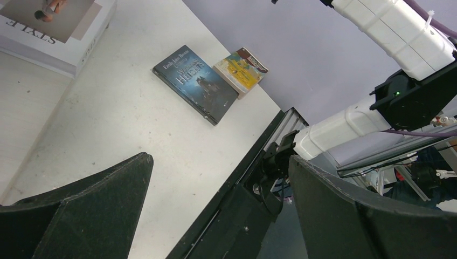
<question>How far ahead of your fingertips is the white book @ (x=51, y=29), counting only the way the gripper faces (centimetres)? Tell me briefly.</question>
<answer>Estimated 30 cm.</answer>
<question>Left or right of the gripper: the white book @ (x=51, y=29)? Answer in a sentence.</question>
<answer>It's left for the white book @ (x=51, y=29).</answer>
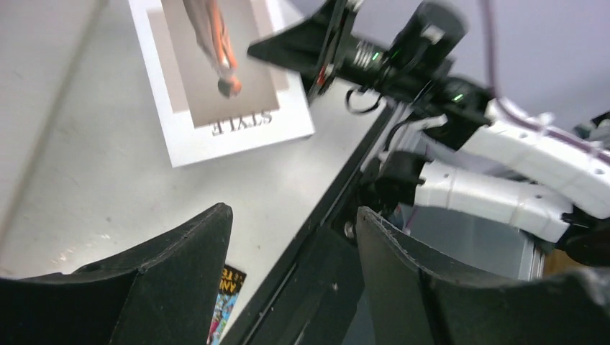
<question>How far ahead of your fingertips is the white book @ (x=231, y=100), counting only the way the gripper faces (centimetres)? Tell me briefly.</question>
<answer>Estimated 20 cm.</answer>
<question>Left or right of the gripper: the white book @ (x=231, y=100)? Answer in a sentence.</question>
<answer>It's left for the white book @ (x=231, y=100).</answer>
